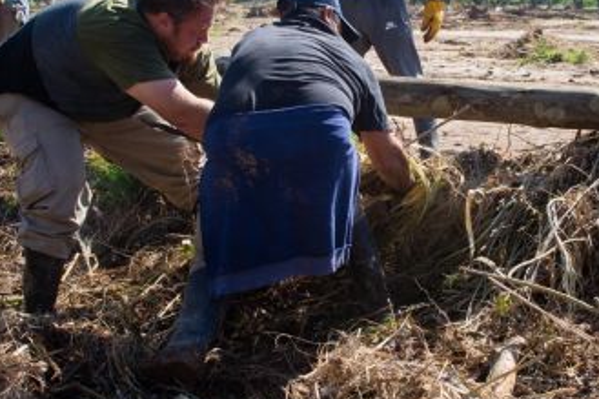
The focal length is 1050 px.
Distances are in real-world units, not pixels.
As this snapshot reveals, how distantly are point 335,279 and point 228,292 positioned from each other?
758 mm

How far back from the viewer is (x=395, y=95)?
5.49 metres

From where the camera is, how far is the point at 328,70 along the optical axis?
4.03m

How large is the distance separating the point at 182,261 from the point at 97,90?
2.97 ft

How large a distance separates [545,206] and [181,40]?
1.77 m

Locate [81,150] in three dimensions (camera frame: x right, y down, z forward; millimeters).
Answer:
(-942, -213, 4608)

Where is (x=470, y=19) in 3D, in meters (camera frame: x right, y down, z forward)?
(5.44, -5.72, 33.18)

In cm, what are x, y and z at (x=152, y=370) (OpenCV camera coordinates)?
(-53, 61, 380)

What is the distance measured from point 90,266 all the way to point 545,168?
7.25 ft

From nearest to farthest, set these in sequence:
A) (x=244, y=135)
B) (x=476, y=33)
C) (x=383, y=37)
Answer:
(x=244, y=135) → (x=383, y=37) → (x=476, y=33)

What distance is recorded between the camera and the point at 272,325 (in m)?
4.32

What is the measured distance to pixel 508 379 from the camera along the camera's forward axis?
11.8ft

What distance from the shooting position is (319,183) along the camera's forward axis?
12.8ft

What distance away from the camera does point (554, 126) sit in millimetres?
5051

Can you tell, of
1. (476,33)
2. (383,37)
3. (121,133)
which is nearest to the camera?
(121,133)

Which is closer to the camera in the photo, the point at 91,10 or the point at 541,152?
the point at 91,10

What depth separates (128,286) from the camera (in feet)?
16.1

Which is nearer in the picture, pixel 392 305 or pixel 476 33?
pixel 392 305

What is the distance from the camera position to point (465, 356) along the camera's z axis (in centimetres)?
394

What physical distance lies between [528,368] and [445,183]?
1.29 meters

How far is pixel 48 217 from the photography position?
4.43m

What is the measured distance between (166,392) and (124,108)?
137 cm

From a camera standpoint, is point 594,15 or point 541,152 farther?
point 594,15
